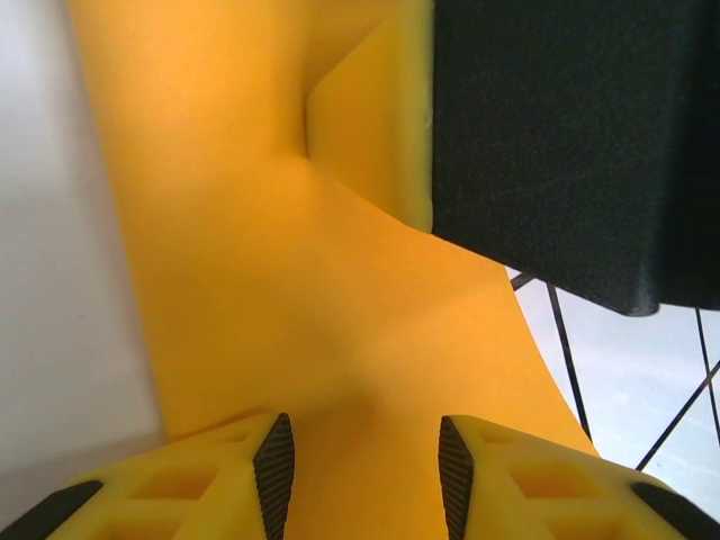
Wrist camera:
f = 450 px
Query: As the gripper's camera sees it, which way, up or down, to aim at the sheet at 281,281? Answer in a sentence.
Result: To aim directly at the sheet at 281,281, the end effector must shift, in its own camera frame, up.
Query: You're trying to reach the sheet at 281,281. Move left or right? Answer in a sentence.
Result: Horizontally, the sheet at 281,281 is offset from the gripper to the left.
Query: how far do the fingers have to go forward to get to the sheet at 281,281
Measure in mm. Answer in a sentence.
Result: The approach depth from the fingertips to the sheet at 281,281 is about 15 mm.
